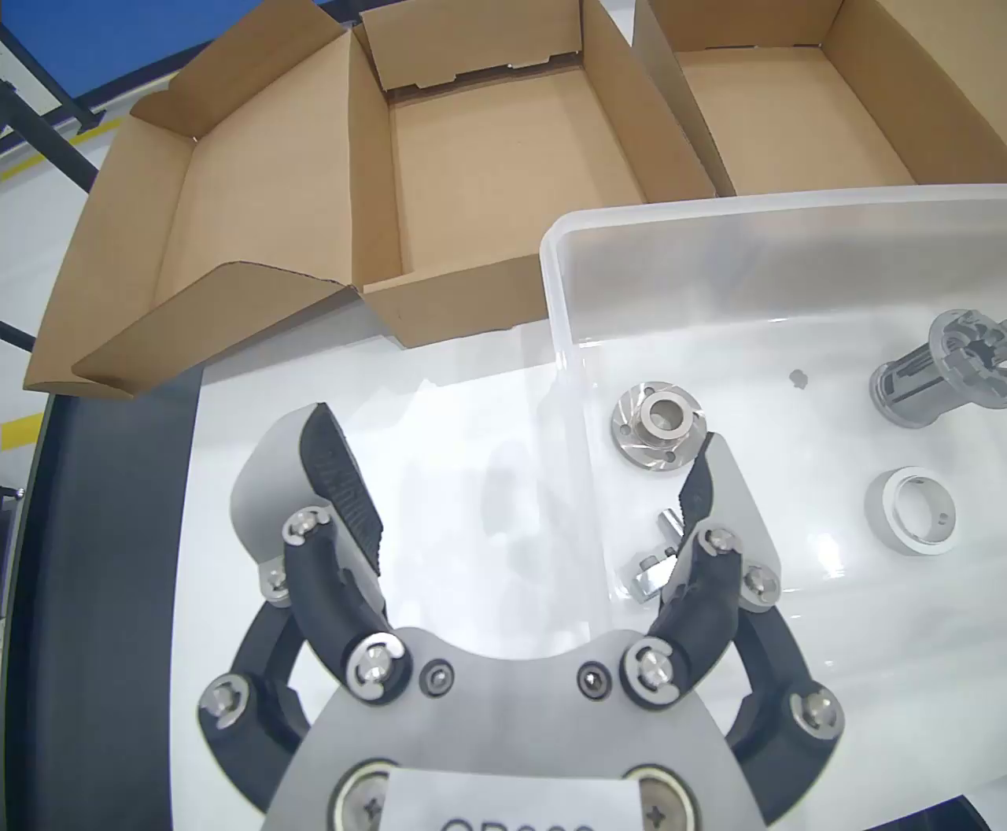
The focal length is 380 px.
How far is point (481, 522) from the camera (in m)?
0.230
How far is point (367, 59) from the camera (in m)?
0.342
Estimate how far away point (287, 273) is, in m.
0.200
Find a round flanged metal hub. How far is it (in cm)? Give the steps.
Pixel: (658, 425)
Opposite edges: (640, 465), (676, 386)
Size in the image = √((676 - 640)² + (465 - 386)²) = 87 px
Real size ≈ 5.3 cm
Depth = focal length × real size / size in the image = 380 × 5.3 / 87 = 23.1 cm
